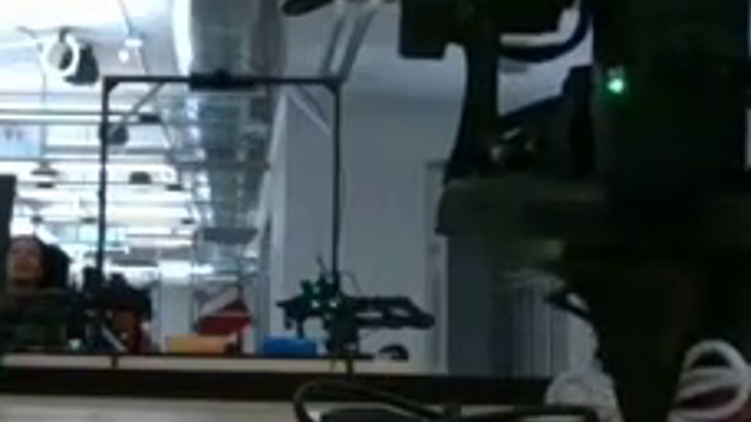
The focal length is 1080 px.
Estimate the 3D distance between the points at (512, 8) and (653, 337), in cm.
13.2
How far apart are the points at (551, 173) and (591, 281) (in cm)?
7.6
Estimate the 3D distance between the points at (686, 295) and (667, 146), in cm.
5.4
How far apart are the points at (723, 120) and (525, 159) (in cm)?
7.6
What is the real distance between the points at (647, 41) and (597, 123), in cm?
3.5
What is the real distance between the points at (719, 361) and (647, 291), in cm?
4.7
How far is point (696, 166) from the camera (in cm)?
38.0
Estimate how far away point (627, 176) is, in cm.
39.5
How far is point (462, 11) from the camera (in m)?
0.407
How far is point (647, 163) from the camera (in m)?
0.391
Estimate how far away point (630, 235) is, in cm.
37.7
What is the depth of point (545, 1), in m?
0.400
